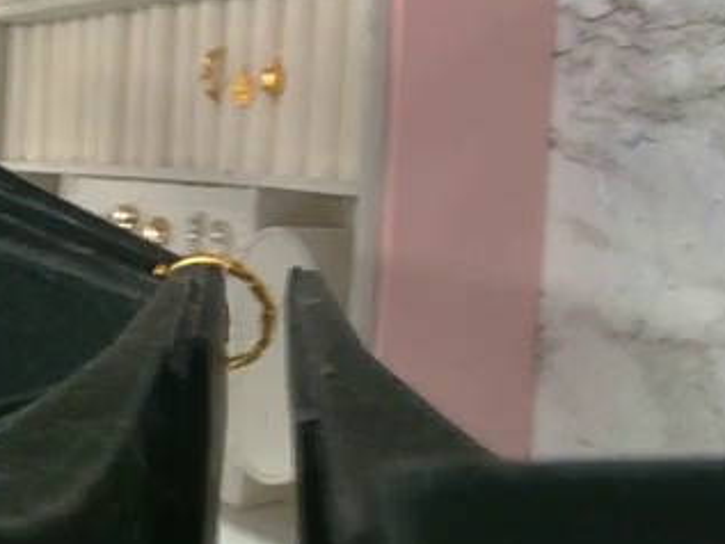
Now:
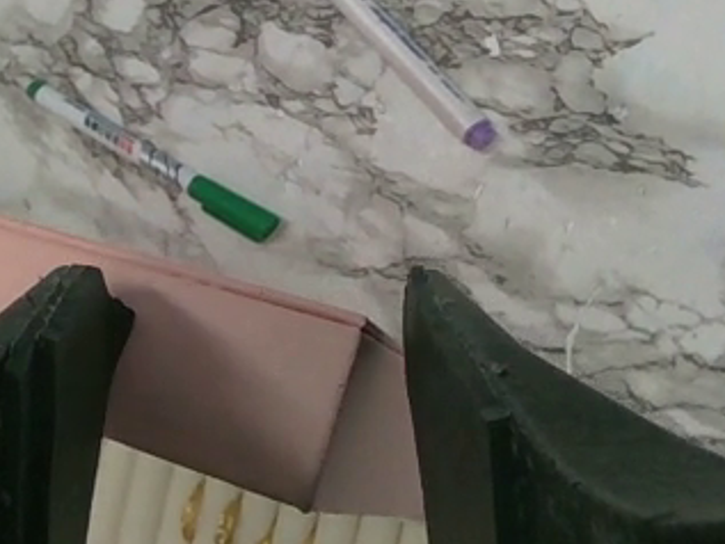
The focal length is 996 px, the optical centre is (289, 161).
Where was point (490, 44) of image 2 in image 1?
out of view
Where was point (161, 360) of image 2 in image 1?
moved
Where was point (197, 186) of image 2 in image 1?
out of view
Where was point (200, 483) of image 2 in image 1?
[193, 42]
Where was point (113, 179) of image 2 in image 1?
out of view
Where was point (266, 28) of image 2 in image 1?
out of view
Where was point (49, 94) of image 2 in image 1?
out of view
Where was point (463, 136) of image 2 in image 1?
out of view
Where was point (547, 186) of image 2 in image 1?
out of view
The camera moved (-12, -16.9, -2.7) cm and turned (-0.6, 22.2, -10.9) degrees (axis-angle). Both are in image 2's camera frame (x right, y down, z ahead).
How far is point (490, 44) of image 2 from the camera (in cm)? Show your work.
Match in image 1: out of view, so can't triangulate
Depth by eye: about 38.6 cm
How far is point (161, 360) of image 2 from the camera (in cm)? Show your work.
Match in image 1: it moved, so can't triangulate
Depth by eye: about 14.7 cm
